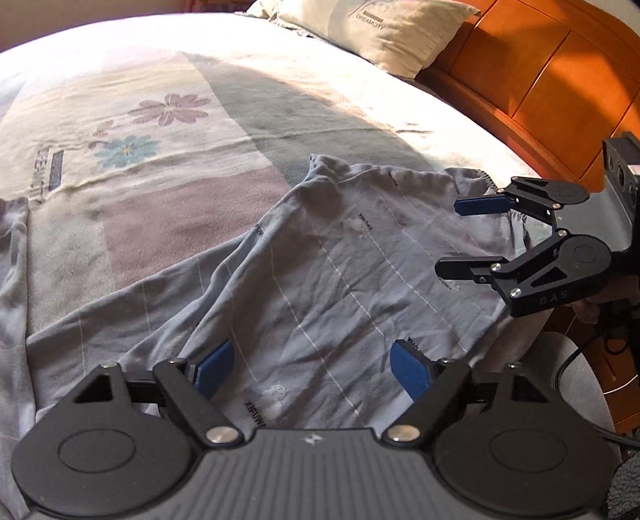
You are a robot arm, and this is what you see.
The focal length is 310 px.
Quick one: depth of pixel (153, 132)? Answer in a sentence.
It's 289 mm away.
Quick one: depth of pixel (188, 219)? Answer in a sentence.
It's 224 mm away.
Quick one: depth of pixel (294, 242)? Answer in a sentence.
It's 227 mm away.
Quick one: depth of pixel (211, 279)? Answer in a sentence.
It's 192 mm away.
